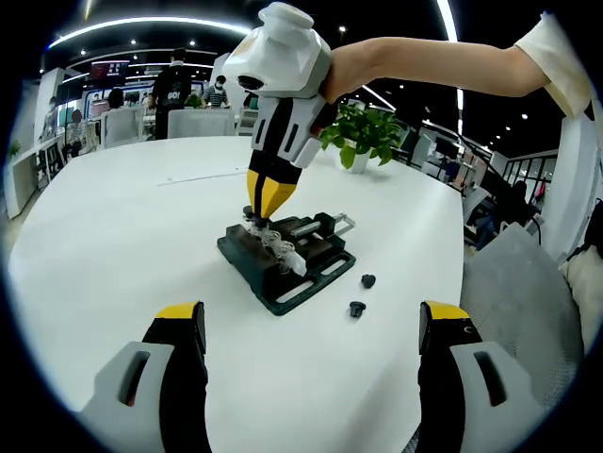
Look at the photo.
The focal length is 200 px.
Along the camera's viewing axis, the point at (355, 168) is 77.4cm out.
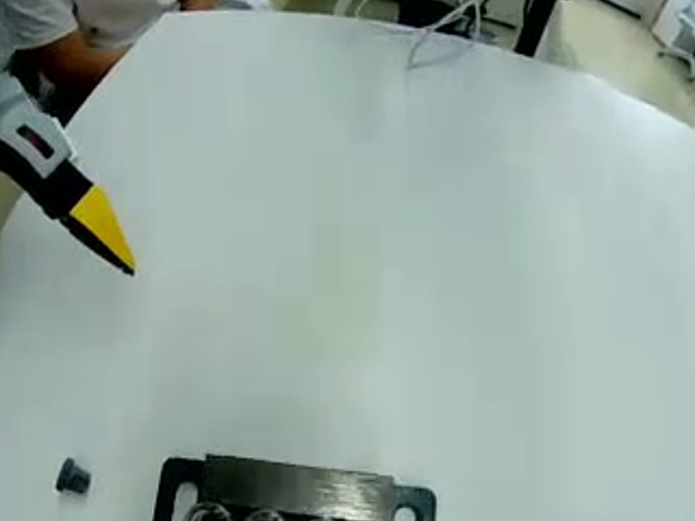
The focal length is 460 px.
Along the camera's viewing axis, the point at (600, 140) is 43.7cm out.
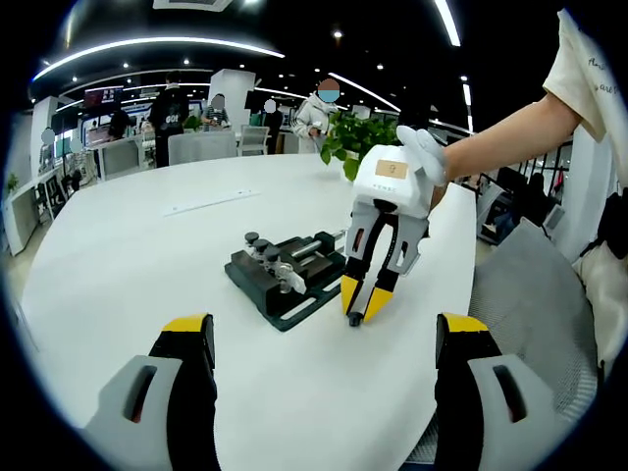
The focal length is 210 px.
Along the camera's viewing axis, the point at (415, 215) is 18.1cm out.
